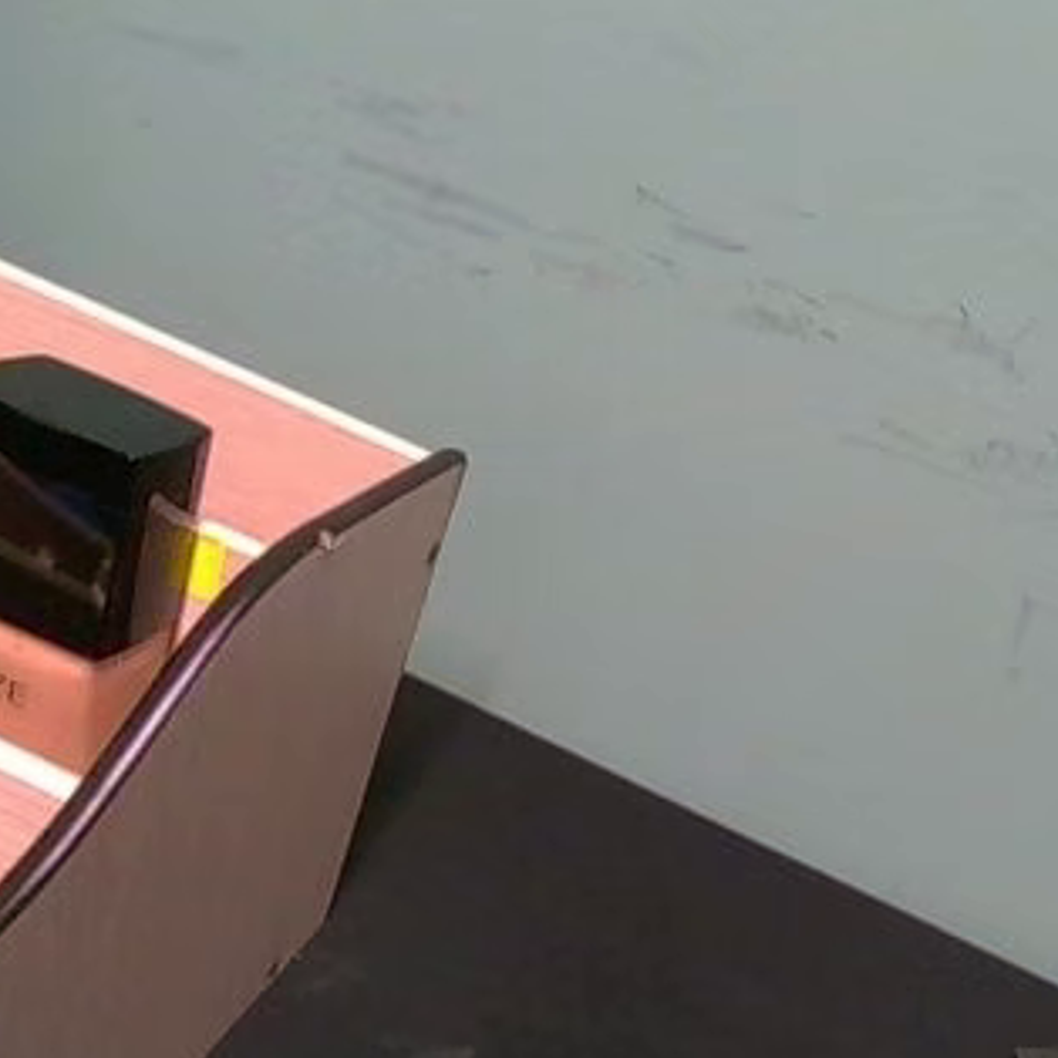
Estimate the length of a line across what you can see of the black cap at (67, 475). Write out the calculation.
True size ≈ 4.7 cm
Endpoints: (42, 634), (85, 372)
Size in the image = √((85 - 42)² + (634 - 372)²) = 266 px
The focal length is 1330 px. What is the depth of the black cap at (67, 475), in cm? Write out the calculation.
Distance from the camera = focal length · true size / size in the image = 1330 · 4.7 / 266 = 23.5 cm
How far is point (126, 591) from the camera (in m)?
0.232
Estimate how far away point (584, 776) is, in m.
0.463
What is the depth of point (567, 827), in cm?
43.1
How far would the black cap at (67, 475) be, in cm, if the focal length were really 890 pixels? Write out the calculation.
Distance from the camera = focal length · true size / size in the image = 890 · 4.7 / 266 = 15.7 cm
